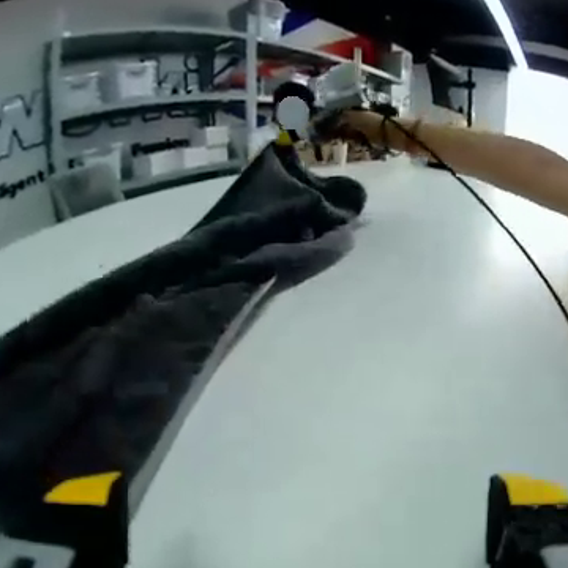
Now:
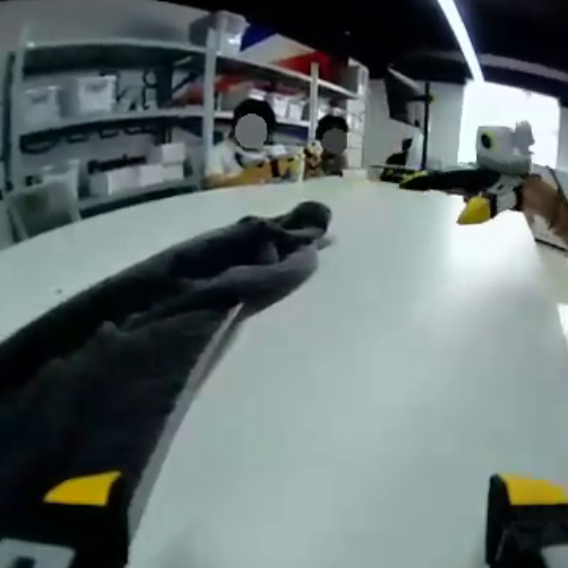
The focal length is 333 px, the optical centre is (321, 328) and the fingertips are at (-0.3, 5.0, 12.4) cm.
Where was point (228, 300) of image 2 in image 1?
[261, 274]
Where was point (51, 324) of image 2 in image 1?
[91, 293]
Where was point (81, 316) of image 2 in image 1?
[121, 287]
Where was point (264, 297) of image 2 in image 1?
[296, 273]
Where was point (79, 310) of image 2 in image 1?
[119, 281]
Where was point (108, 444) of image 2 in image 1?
[135, 403]
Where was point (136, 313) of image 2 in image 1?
[173, 286]
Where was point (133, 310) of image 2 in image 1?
[170, 283]
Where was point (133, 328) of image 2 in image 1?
[170, 298]
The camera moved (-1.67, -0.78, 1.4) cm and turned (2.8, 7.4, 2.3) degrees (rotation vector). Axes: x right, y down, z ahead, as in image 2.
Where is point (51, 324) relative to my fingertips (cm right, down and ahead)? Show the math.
Same point in image 1: (91, 293)
Lens distortion: too large to triangulate
Depth by eye ≈ 22.6 cm
Right of the camera ≈ -24.3 cm
Down from the camera ≈ -0.4 cm
Offset = (right, down, depth) − fingertips = (-24.3, -0.4, 22.6) − (-0.3, 5.0, 12.4) = (-24.0, -5.4, 10.2) cm
Between the fingers? no
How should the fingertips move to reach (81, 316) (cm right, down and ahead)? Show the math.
Same point in image 1: (121, 287)
Lens distortion: too large to triangulate
Depth by eye ≈ 25.1 cm
Right of the camera ≈ -22.4 cm
Down from the camera ≈ -1.2 cm
Offset = (right, down, depth) − fingertips = (-22.4, -1.2, 25.1) − (-0.3, 5.0, 12.4) = (-22.1, -6.2, 12.7) cm
Between the fingers? no
